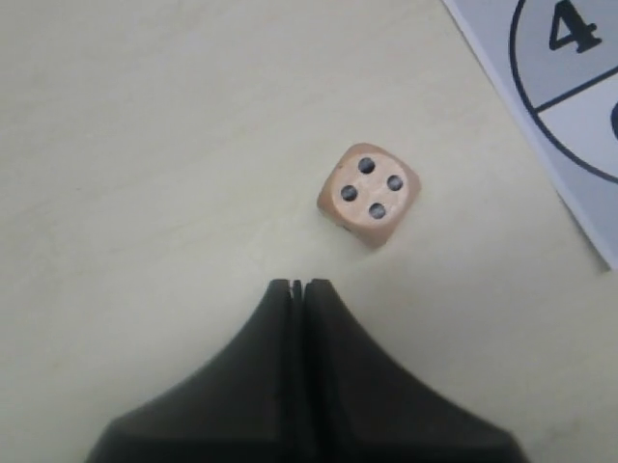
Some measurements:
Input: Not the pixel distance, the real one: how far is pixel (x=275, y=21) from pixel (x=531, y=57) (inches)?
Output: The distance is about 4.2 inches.
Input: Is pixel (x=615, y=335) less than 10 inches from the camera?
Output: yes
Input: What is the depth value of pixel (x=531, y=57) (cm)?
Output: Around 19.4 centimetres.
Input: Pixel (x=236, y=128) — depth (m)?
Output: I'd say 0.204 metres.
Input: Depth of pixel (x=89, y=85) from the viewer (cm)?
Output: About 21.5 centimetres.
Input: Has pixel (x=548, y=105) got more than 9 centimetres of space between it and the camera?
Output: yes
